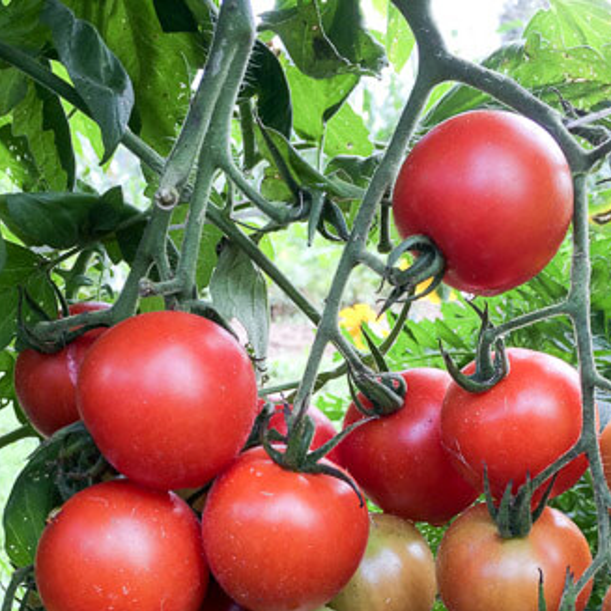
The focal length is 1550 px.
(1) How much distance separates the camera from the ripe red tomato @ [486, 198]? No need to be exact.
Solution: 38 centimetres
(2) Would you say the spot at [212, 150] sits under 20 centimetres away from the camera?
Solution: No
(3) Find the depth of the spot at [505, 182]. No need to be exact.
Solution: 38 centimetres
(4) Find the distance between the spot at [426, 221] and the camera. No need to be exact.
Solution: 39 centimetres
